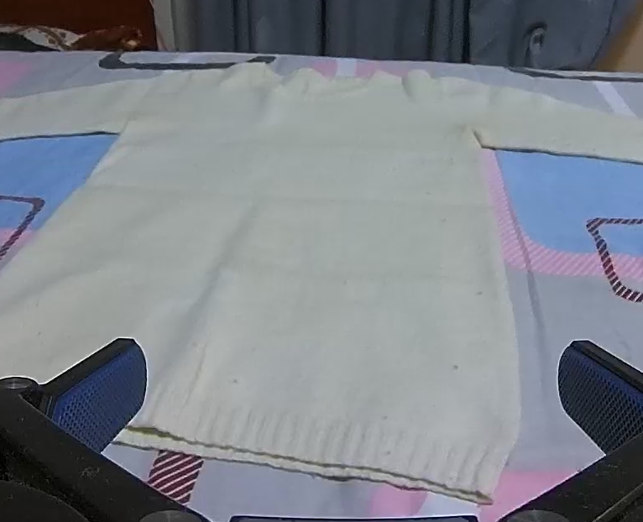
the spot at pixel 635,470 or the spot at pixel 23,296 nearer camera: The spot at pixel 635,470
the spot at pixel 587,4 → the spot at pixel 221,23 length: 0.99 m
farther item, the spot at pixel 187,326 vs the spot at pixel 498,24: The spot at pixel 498,24
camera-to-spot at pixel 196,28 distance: 1.66 m
